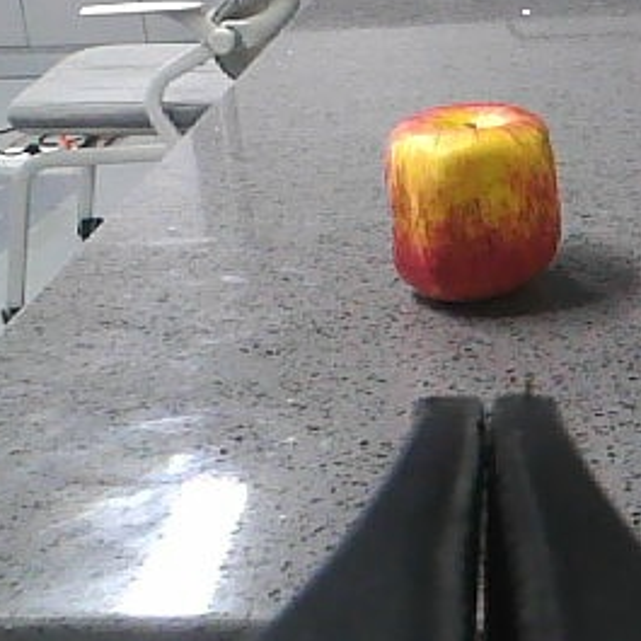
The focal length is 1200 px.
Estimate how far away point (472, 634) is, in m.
0.09
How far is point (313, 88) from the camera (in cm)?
73.5
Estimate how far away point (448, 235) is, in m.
0.42
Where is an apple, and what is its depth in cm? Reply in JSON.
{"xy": [472, 163], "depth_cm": 41.8}
